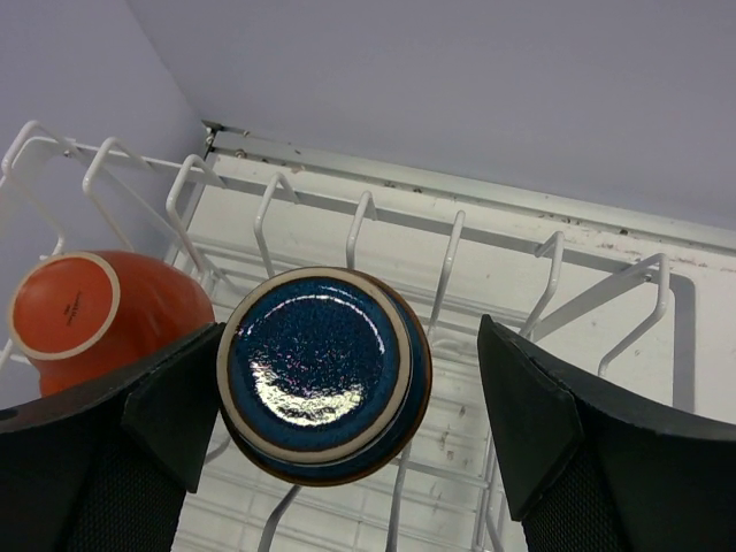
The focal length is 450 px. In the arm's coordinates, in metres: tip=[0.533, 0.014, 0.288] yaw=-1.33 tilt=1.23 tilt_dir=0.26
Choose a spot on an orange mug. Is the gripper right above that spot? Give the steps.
Orange mug: pixel (90, 313)
Going straight down, the gripper lands at: (350, 353)
Offset right in the picture ≈ -0.086 m
Offset up in the picture ≈ 0.012 m
Picture right, in the arm's axes = (cos(yaw), sin(yaw)) = (cos(-1.33), sin(-1.33)) = (0.238, -0.971)
Picture up, in the arm's axes = (-sin(yaw), cos(yaw)) = (0.971, 0.238)
Move = offset right * picture right + offset up * picture up = -0.086 * (0.238, -0.971) + 0.012 * (0.971, 0.238) = (-0.009, 0.086) m
New position = tip + move = (0.533, 0.014) + (-0.009, 0.086) = (0.524, 0.100) m
Length of the move = sqrt((-0.009)^2 + 0.086^2) = 0.086 m
Lined up (within 0.02 m)? 0.086 >= 0.02, so no
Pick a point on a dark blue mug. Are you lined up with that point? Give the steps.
Dark blue mug: pixel (326, 361)
Going straight down, the gripper lands at: (350, 353)
Offset right in the picture ≈ -0.003 m
Offset up in the picture ≈ -0.009 m
Picture right, in the arm's axes = (cos(yaw), sin(yaw)) = (cos(-1.33), sin(-1.33)) = (0.238, -0.971)
Picture up, in the arm's axes = (-sin(yaw), cos(yaw)) = (0.971, 0.238)
Move = offset right * picture right + offset up * picture up = -0.003 * (0.238, -0.971) + (-0.009) * (0.971, 0.238) = (-0.009, 0.001) m
New position = tip + move = (0.533, 0.014) + (-0.009, 0.001) = (0.524, 0.015) m
Length of the move = sqrt((-0.009)^2 + 0.001^2) = 0.009 m
Lined up (within 0.02 m)? 0.009 < 0.02, so yes
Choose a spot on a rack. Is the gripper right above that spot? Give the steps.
Rack: pixel (228, 269)
Going straight down, the gripper lands at: (350, 353)
Offset right in the picture ≈ -0.148 m
Offset up in the picture ≈ 0.143 m
Picture right, in the arm's axes = (cos(yaw), sin(yaw)) = (cos(-1.33), sin(-1.33)) = (0.238, -0.971)
Picture up, in the arm's axes = (-sin(yaw), cos(yaw)) = (0.971, 0.238)
Move = offset right * picture right + offset up * picture up = -0.148 * (0.238, -0.971) + 0.143 * (0.971, 0.238) = (0.104, 0.178) m
New position = tip + move = (0.533, 0.014) + (0.104, 0.178) = (0.637, 0.192) m
Length of the move = sqrt(0.104^2 + 0.178^2) = 0.206 m
Lined up (within 0.02 m)? 0.206 >= 0.02, so no
